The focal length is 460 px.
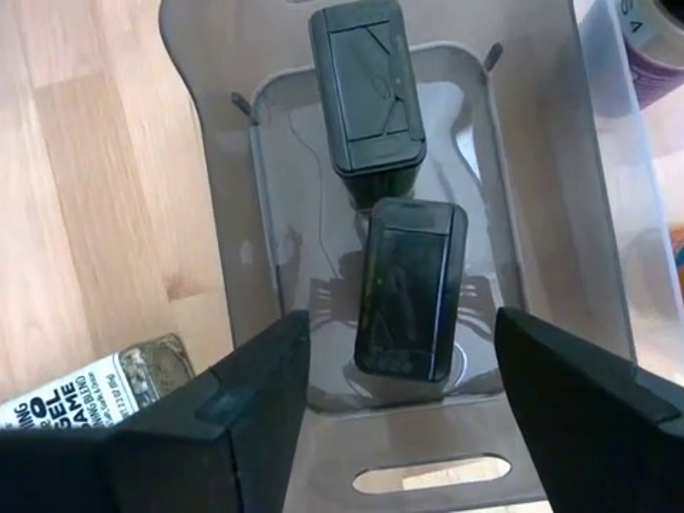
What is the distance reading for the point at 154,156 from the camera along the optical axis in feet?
0.804

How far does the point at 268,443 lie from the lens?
0.076 metres

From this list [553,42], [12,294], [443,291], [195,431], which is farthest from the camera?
[12,294]

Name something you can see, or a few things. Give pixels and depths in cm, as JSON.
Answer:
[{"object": "tray", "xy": [526, 171], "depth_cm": 22.7}]

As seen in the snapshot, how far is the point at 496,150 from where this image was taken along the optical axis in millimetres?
229

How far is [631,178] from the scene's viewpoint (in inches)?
5.76

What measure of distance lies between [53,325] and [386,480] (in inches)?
7.57

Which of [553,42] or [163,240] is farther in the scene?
[163,240]

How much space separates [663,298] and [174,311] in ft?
0.703

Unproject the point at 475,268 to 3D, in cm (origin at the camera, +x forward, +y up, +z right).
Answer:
(22.9, -0.6, 6.7)

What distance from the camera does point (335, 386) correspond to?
9.17 inches

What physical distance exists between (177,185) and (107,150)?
0.043 m

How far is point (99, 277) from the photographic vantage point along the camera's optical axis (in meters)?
0.246

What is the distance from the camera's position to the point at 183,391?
0.068 m

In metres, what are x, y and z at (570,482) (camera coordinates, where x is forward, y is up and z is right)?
(0.074, -0.037, 0.037)

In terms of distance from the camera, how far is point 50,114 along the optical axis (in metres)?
0.251

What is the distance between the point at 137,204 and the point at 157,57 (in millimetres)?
79

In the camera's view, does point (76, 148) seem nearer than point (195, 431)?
No
